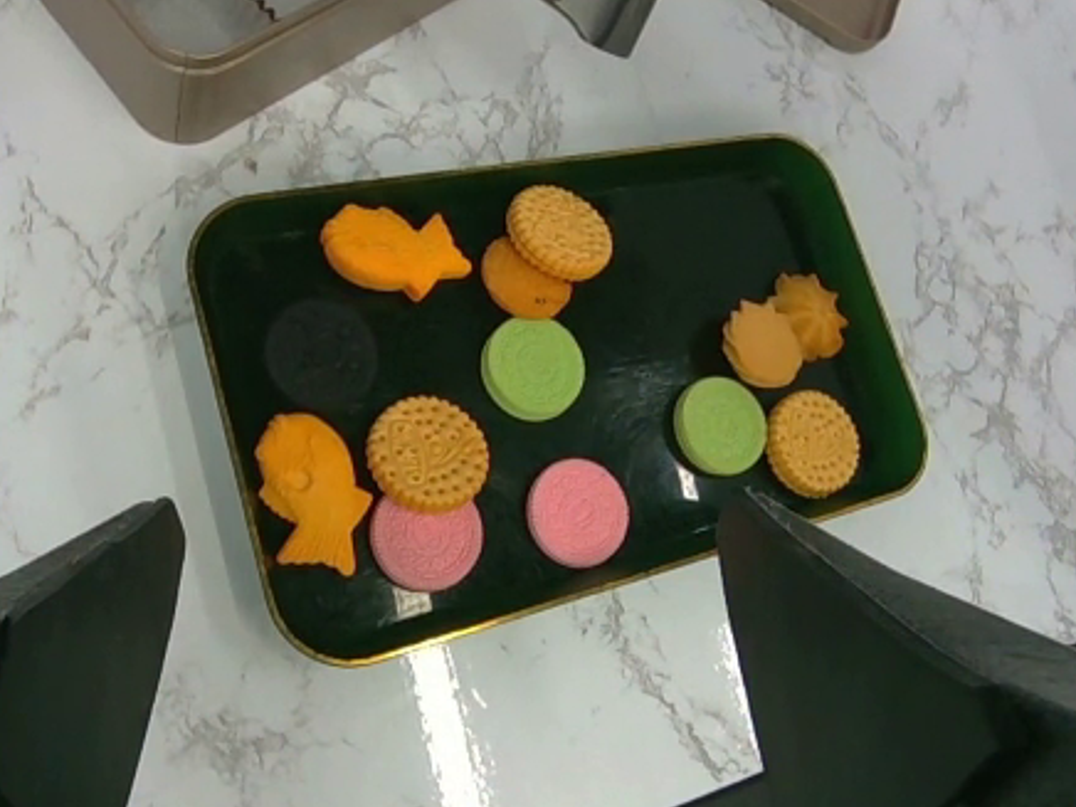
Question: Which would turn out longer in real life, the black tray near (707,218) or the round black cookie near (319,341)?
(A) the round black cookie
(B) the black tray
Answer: B

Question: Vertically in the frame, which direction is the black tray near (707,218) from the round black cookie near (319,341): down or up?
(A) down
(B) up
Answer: B

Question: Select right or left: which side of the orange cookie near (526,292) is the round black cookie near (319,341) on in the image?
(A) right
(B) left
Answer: B

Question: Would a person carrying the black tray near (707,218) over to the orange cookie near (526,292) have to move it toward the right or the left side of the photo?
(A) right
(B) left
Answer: B

